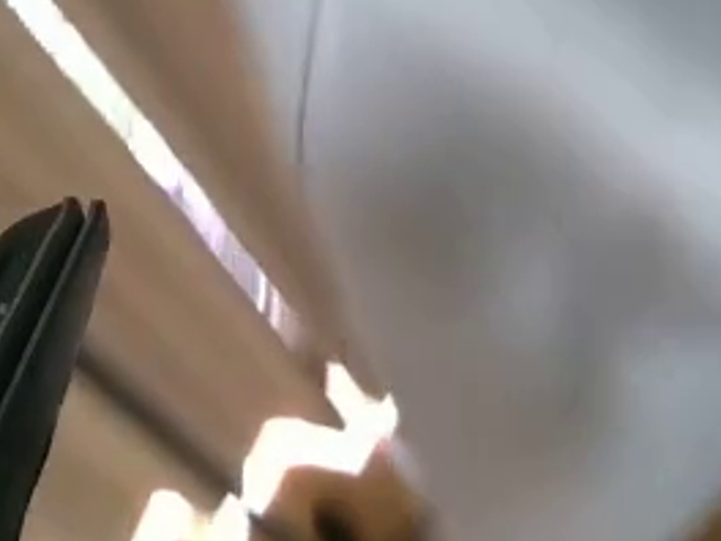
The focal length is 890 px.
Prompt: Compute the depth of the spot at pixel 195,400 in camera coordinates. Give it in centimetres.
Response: around 110.6 cm

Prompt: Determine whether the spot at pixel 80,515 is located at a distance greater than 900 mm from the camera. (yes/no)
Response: yes

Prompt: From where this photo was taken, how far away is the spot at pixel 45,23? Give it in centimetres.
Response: around 72.8 cm

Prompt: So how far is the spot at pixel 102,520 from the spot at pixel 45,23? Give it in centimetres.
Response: around 73.1 cm

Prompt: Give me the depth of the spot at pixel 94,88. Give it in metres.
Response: around 0.784 m

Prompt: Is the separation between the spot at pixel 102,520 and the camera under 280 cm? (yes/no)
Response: yes

